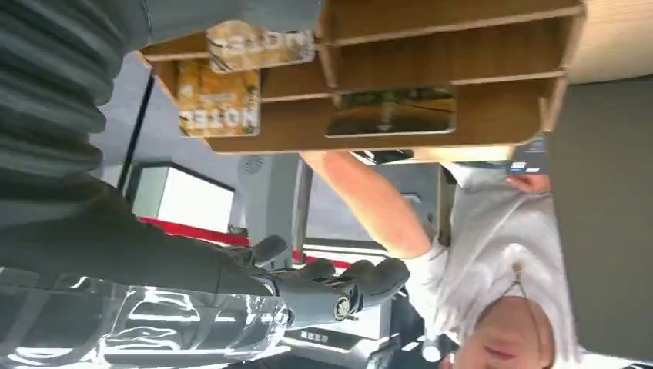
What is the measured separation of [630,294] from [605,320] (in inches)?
0.95

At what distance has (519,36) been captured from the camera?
5.69 inches

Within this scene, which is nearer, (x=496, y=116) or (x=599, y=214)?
(x=496, y=116)

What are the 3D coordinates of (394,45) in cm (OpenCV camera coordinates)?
(3.3, -6.9, 16.2)

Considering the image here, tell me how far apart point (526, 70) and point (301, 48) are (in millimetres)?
96

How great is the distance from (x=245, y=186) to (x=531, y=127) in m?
1.284

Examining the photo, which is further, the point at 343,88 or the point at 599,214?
the point at 599,214

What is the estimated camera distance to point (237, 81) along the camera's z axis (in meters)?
0.178

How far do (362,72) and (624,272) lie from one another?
0.212 metres

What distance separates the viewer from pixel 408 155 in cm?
51.6

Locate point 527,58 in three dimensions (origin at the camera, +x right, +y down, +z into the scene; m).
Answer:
(0.085, -0.055, 0.140)

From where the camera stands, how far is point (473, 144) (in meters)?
0.162

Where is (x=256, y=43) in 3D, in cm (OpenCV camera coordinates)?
(-3.2, -6.6, 15.1)

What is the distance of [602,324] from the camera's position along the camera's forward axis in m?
0.198

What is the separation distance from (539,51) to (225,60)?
0.458ft

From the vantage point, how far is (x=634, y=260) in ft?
0.701

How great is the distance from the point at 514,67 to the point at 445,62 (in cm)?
2.8

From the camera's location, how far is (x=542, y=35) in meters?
0.142

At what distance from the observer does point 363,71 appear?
16.3 cm

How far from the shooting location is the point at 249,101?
0.578 ft
